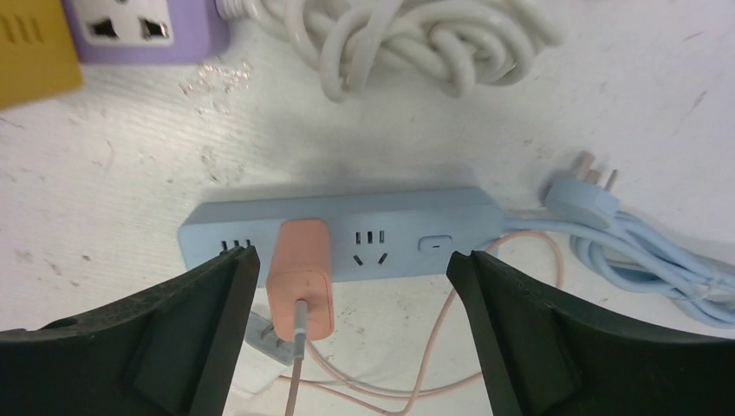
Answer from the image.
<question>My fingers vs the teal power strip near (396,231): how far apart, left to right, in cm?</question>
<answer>I'd say 2.0 cm to the right.</answer>
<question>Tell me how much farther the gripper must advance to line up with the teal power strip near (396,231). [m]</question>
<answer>The teal power strip near (396,231): 0.038 m.</answer>
